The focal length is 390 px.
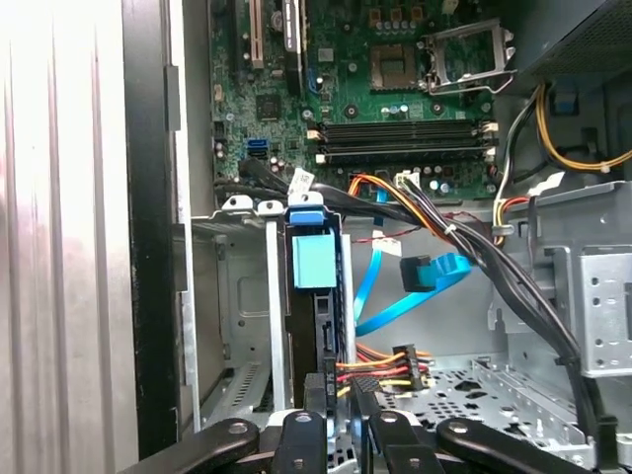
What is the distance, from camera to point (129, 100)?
0.180 meters

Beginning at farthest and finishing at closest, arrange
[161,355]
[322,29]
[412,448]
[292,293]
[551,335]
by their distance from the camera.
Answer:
1. [322,29]
2. [551,335]
3. [292,293]
4. [161,355]
5. [412,448]

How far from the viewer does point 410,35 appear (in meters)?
0.341

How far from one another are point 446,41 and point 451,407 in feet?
0.970

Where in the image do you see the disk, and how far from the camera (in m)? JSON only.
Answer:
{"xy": [314, 261], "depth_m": 0.196}

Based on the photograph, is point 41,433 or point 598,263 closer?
point 598,263

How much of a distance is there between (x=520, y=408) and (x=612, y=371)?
0.255ft

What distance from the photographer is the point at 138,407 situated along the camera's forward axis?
17.7cm

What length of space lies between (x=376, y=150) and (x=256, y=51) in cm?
13.1

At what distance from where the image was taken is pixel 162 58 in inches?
7.14

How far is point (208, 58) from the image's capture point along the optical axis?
339mm

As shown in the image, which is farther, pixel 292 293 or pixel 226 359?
pixel 226 359

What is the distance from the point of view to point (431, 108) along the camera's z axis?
34.0 centimetres

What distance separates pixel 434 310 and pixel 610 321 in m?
0.167

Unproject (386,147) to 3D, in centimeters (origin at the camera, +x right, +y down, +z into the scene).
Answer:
(6.1, -7.9, 33.0)

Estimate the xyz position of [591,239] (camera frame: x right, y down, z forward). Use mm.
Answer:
(166, -1, 231)

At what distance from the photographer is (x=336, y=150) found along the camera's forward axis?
32.9 centimetres

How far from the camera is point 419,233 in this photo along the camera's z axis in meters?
0.356
